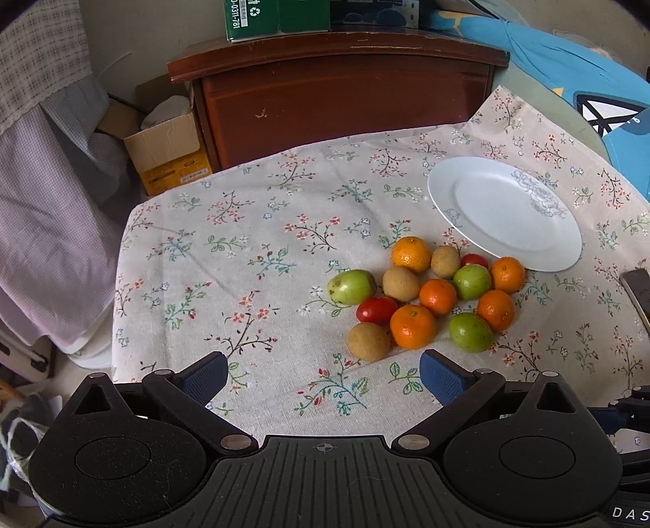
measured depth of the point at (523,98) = 0.343m.
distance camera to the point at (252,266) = 0.269m.
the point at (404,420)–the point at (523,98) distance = 0.493m.
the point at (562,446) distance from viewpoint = 0.046m.
